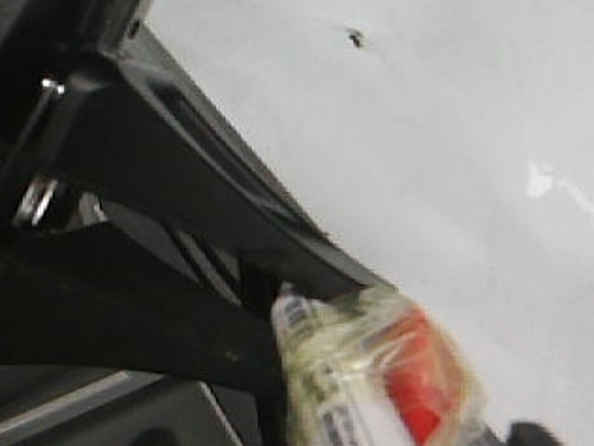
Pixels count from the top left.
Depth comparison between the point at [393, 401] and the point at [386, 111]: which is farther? the point at [386, 111]
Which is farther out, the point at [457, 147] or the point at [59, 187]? the point at [457, 147]
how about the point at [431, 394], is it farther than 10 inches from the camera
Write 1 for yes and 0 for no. 0
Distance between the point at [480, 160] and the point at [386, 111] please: 1.9 inches
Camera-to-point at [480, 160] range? 11.6 inches
